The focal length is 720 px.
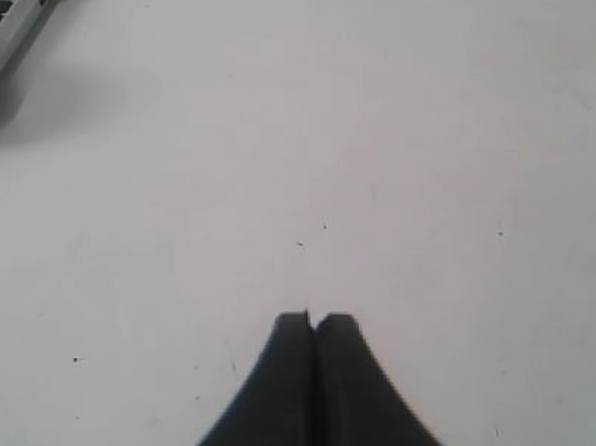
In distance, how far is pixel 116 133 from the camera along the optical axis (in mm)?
389

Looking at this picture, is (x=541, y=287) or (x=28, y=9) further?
(x=28, y=9)

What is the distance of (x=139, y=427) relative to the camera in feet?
0.858

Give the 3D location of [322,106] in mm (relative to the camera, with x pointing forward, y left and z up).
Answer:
(395, -14, 65)

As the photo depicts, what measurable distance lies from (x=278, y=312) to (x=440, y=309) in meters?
0.064

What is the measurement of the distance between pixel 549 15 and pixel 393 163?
0.179 meters

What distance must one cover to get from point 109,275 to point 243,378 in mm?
82

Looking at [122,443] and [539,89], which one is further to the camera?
[539,89]

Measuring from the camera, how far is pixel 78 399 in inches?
10.69

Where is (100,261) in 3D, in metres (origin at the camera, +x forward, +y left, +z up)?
(0.321, 0.087, -0.017)

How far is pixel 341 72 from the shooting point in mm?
418

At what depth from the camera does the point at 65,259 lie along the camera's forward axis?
0.324 meters

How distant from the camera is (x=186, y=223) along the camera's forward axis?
0.334 meters

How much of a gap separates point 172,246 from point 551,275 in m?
0.163

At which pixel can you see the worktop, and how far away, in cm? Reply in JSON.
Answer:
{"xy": [454, 119], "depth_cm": 37.8}

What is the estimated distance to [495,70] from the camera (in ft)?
1.341

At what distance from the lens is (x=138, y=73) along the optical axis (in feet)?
1.414

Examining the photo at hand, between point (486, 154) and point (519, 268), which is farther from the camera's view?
point (486, 154)
